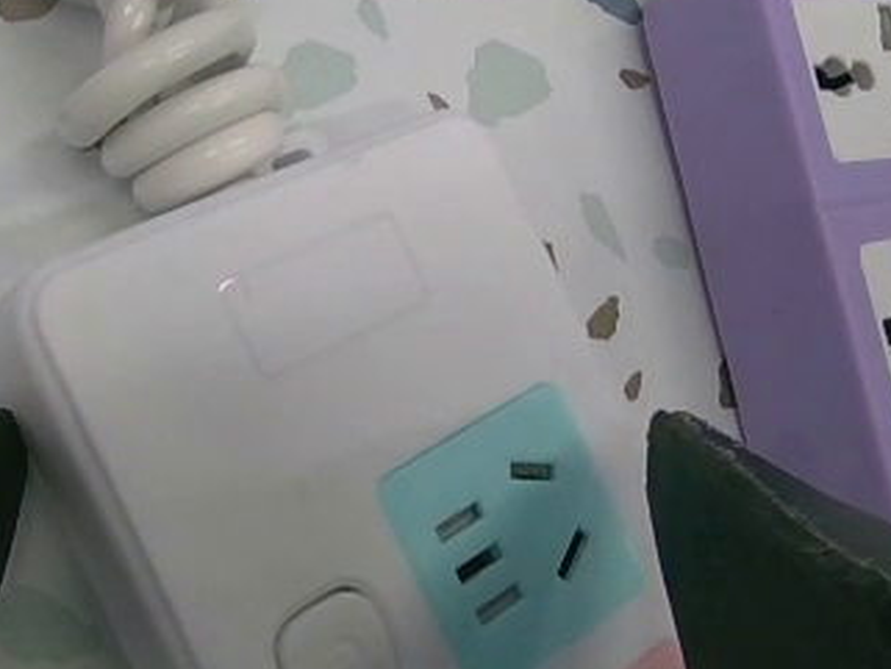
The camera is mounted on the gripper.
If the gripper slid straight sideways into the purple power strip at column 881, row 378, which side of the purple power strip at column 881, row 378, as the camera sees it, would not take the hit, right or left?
right

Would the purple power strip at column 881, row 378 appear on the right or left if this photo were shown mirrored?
left

